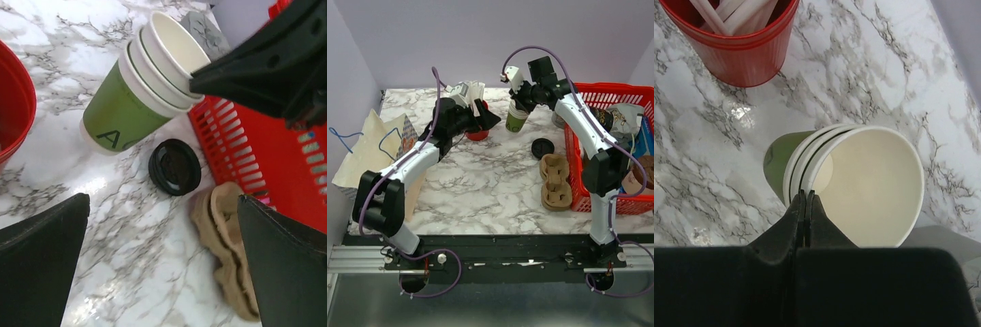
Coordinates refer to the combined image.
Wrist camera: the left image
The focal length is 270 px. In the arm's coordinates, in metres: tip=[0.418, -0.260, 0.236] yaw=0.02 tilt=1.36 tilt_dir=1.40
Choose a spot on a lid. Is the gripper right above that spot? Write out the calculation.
Lid: pixel (175, 167)
Going straight down, the gripper lands at: (42, 243)
Gap right in the image ≈ 0.174 m
Gap up in the image ≈ 0.134 m
Image right, in the arm's axes = (cos(yaw), sin(yaw)) = (cos(0.02), sin(0.02)) = (1.000, 0.020)
Image up, in the arm's axes = (-sin(yaw), cos(yaw)) = (-0.020, 1.000)
Move = gap right · image right + gap up · image up = 0.174 · (1.000, 0.020) + 0.134 · (-0.020, 1.000) = (0.171, 0.137) m
Target = tip + move = (0.418, -0.260) + (0.171, 0.137) = (0.589, -0.123) m
Distance to move = √(0.171² + 0.137²) = 0.219 m
Lined up (within 0.02 m)? 0.219 ≥ 0.02, so no
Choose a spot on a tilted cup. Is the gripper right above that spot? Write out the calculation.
Tilted cup: pixel (124, 109)
Going straight down, the gripper lands at: (42, 243)
Gap right in the image ≈ 0.013 m
Gap up in the image ≈ 0.111 m
Image right, in the arm's axes = (cos(yaw), sin(yaw)) = (cos(0.02), sin(0.02)) = (1.000, 0.020)
Image up, in the arm's axes = (-sin(yaw), cos(yaw)) = (-0.020, 1.000)
Move = gap right · image right + gap up · image up = 0.013 · (1.000, 0.020) + 0.111 · (-0.020, 1.000) = (0.011, 0.111) m
Target = tip + move = (0.418, -0.260) + (0.011, 0.111) = (0.429, -0.149) m
Distance to move = √(0.011² + 0.111²) = 0.112 m
Lined up (within 0.02 m)? 0.112 ≥ 0.02, so no
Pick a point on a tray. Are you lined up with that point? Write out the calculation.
Tray: pixel (226, 231)
Going straight down, the gripper lands at: (42, 243)
Gap right in the image ≈ 0.224 m
Gap up in the image ≈ 0.027 m
Image right, in the arm's axes = (cos(yaw), sin(yaw)) = (cos(0.02), sin(0.02)) = (1.000, 0.020)
Image up, in the arm's axes = (-sin(yaw), cos(yaw)) = (-0.020, 1.000)
Move = gap right · image right + gap up · image up = 0.224 · (1.000, 0.020) + 0.027 · (-0.020, 1.000) = (0.223, 0.031) m
Target = tip + move = (0.418, -0.260) + (0.223, 0.031) = (0.641, -0.229) m
Distance to move = √(0.223² + 0.031²) = 0.225 m
Lined up (within 0.02 m)? 0.225 ≥ 0.02, so no
